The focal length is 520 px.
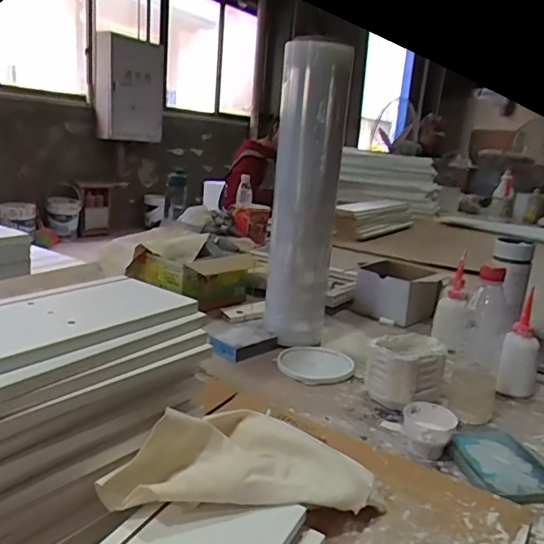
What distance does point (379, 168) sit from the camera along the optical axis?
2.689 m

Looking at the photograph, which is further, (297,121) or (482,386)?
(297,121)

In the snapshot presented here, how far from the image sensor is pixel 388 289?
108.3cm

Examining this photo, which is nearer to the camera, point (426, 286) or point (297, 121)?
point (297, 121)

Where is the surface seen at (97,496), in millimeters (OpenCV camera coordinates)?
(-145, 186, 432)

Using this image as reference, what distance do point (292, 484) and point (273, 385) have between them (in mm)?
307

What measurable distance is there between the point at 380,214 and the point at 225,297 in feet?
3.962

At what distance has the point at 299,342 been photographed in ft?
3.020

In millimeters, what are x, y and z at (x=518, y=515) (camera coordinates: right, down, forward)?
(256, 253, 540)

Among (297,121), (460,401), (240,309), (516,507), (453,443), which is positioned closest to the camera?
(516,507)

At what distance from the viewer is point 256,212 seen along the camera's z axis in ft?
5.655

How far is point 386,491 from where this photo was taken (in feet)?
1.819

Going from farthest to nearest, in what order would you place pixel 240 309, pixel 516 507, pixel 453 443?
pixel 240 309 > pixel 453 443 > pixel 516 507

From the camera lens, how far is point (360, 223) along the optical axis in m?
2.023

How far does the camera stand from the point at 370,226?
205.5 centimetres

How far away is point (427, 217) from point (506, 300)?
1678 mm

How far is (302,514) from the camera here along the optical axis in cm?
45.6

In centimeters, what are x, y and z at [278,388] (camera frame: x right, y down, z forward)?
(0.9, 17.4, 77.8)

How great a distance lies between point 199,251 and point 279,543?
2.266 ft

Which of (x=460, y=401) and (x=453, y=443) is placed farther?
(x=460, y=401)

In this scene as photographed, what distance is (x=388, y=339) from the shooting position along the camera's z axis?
77.2 cm

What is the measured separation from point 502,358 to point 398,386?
9.40 inches

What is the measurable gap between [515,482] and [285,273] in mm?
457
